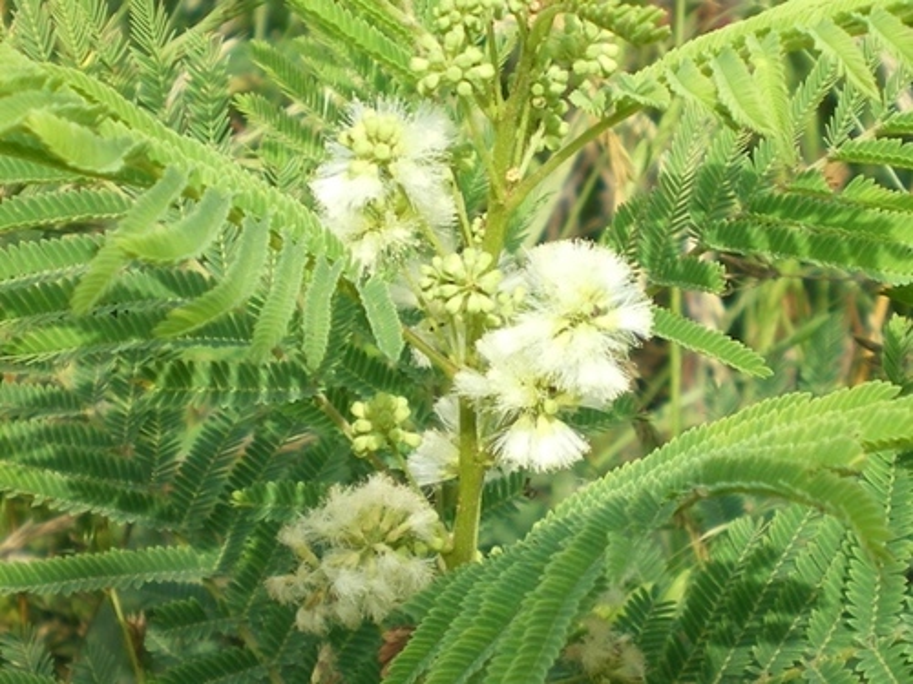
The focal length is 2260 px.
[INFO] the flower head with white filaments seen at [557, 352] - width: 0.032 meters.
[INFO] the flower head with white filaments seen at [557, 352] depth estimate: 0.477 meters.
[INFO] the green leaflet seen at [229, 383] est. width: 0.010 meters.
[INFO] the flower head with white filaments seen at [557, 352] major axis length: 0.051 meters.
